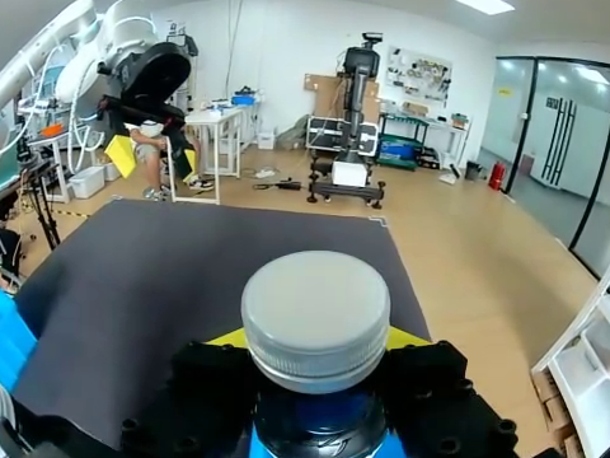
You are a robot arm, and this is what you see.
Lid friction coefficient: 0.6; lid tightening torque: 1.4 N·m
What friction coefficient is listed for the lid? It's 0.6.
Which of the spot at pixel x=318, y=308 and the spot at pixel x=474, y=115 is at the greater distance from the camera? Depth comparison of the spot at pixel x=318, y=308 and the spot at pixel x=474, y=115: the farther is the spot at pixel x=474, y=115.
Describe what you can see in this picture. A gripper holds a dark container with a pale, ridged round lid near a dark tabletop, in a bright workshop with a robot arm, a wheeled machine, workbenches and glass doors.
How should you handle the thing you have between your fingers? Keep it upright with a steady, moderate grip so that it doesn't slip or get crushed.
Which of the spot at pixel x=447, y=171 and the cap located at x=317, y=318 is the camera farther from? Of the spot at pixel x=447, y=171 and the cap located at x=317, y=318, the more distant from the viewpoint is the spot at pixel x=447, y=171.
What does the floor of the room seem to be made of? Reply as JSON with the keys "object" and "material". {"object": "floor", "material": "wood or wood-look laminate"}
